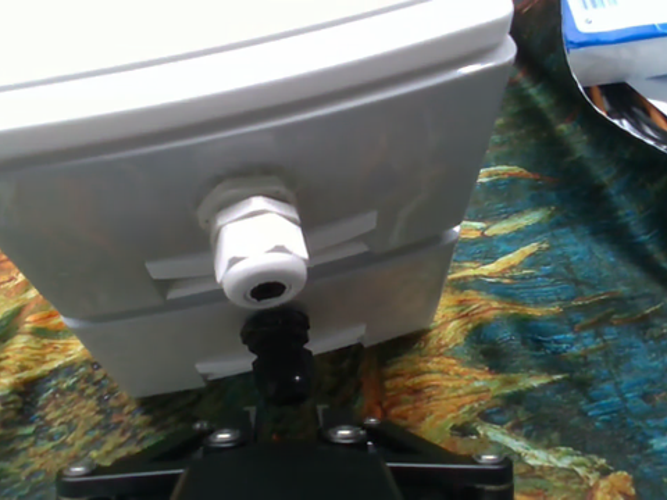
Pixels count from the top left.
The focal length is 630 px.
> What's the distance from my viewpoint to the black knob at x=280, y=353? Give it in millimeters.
225 mm
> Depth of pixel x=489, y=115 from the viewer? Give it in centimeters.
20.3 cm
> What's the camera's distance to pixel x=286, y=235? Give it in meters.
0.178 m
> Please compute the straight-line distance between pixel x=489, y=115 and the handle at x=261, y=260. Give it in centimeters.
8.8 cm
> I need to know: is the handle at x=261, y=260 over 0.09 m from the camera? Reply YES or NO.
YES
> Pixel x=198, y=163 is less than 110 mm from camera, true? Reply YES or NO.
NO
